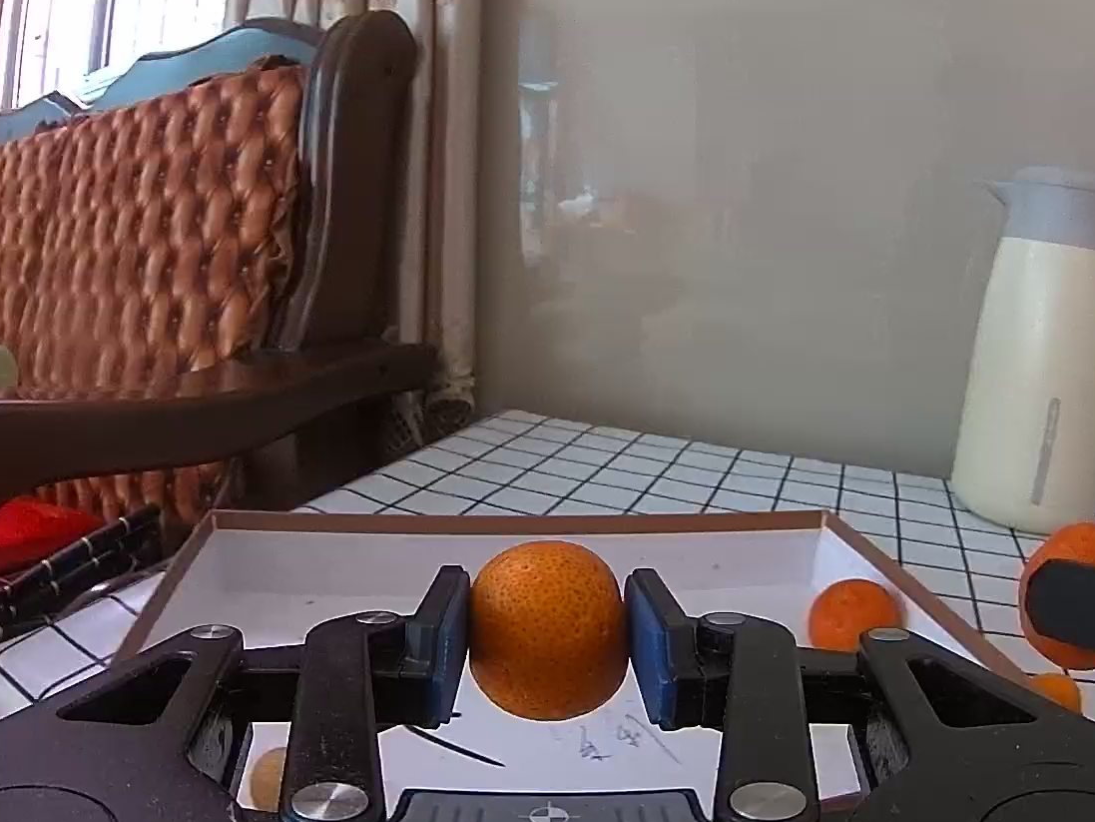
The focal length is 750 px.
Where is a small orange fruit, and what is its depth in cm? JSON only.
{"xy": [547, 624], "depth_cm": 13.1}
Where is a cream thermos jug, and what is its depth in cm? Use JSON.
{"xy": [1040, 412], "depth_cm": 45.0}
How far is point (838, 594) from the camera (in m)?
0.316
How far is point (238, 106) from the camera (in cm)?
65.7
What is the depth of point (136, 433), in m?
0.411
